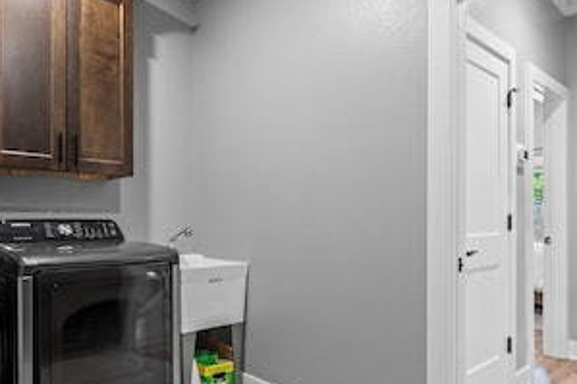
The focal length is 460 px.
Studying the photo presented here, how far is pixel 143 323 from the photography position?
1839 mm

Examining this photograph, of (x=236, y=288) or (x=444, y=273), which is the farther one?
(x=236, y=288)

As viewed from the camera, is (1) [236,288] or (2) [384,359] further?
(1) [236,288]

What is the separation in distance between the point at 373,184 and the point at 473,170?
701 millimetres

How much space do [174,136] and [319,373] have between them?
1.77 m

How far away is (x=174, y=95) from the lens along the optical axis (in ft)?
10.1

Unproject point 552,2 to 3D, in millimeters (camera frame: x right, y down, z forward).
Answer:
(1898, -1368, 3696)

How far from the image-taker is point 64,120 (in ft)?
7.02

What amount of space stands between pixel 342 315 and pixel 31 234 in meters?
1.59

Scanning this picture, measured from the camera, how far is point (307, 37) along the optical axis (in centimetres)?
244

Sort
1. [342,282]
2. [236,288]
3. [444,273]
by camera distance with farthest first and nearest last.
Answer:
[236,288], [342,282], [444,273]

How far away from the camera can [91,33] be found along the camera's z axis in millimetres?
2261

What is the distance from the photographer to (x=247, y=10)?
2777 millimetres

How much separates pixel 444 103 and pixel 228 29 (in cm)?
156

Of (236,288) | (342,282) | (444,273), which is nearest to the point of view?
(444,273)

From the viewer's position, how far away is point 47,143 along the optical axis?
6.80 feet

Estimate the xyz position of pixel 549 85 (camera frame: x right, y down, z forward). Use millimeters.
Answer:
(1843, -747, 3597)

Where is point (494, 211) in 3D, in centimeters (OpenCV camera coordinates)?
(113, 12, 272)

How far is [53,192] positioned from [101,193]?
0.94ft

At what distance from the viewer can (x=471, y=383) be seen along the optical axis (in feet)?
7.94

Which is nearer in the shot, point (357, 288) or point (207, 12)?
point (357, 288)

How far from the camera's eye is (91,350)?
1.66 m

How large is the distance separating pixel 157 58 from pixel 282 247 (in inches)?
59.6
